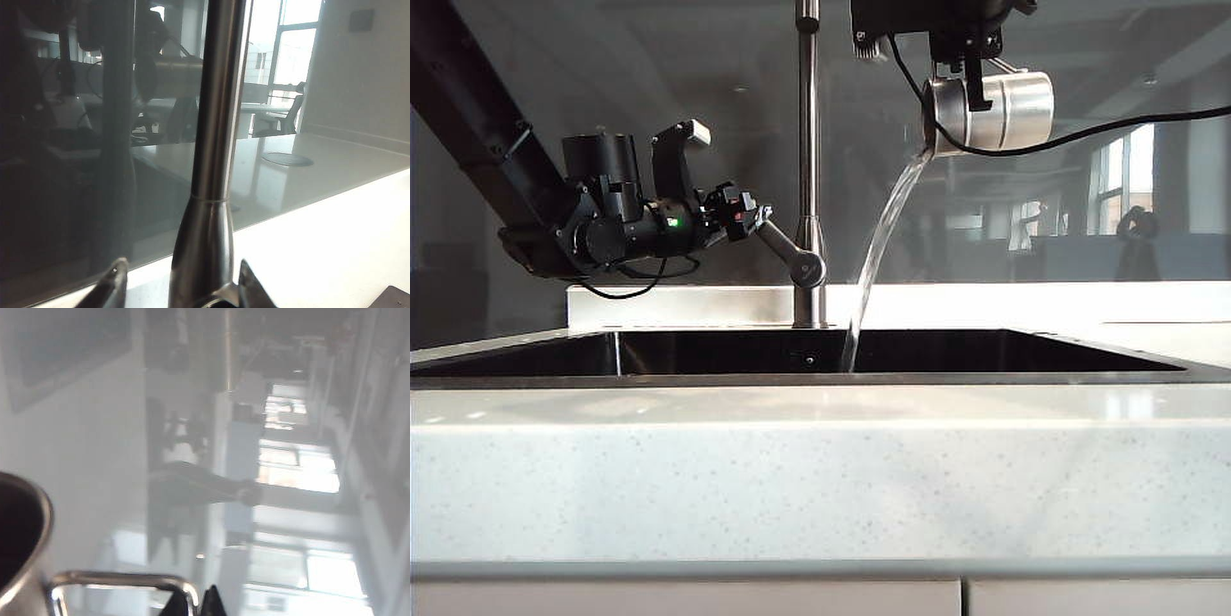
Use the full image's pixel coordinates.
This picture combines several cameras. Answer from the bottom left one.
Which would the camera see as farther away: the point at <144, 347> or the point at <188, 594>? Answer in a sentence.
Of the point at <144, 347> and the point at <188, 594>, the one sitting further away is the point at <144, 347>.
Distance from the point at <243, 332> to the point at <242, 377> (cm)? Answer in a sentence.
Taking depth into account, the point at <242, 377> and the point at <243, 332> are 3.4 cm apart.
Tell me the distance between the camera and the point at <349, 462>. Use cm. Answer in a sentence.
Measured from the camera, the point at <349, 462> is 33.1 cm away.
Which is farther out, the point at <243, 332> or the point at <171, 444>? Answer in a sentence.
Comparing how far the point at <243, 332> and the point at <171, 444> are from the camera, the farther is the point at <171, 444>.
